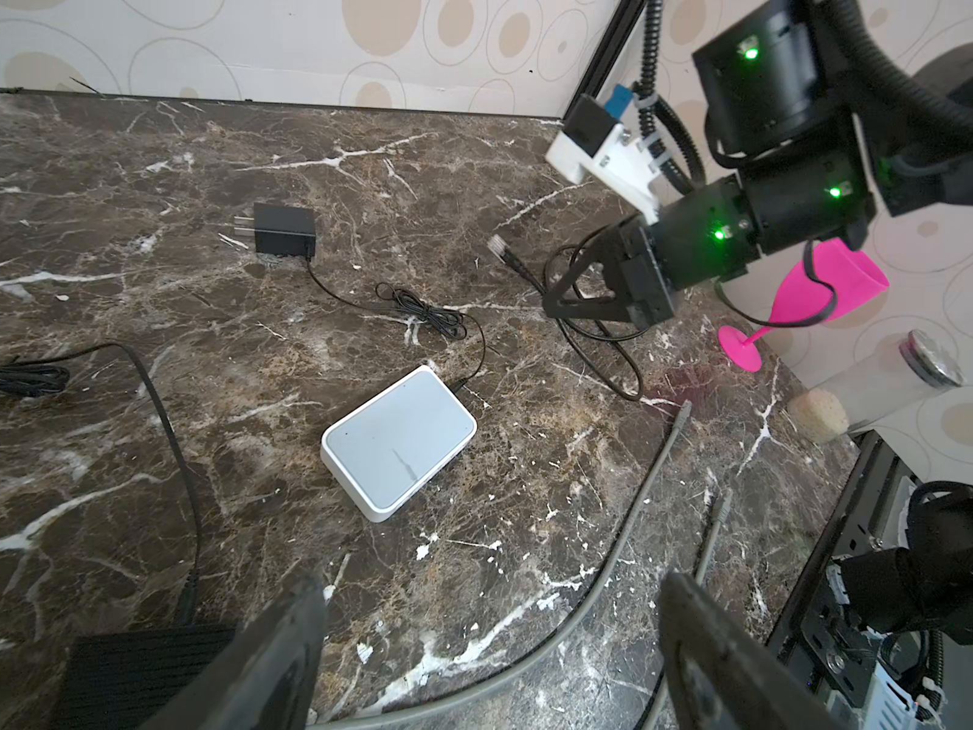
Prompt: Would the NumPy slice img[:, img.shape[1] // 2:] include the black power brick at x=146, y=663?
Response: No

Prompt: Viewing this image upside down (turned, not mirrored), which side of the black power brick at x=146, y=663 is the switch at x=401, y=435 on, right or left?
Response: Left

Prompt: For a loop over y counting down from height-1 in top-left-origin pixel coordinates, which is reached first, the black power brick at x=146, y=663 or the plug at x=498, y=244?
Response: The black power brick

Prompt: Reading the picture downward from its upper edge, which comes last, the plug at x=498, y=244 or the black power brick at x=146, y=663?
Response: The black power brick

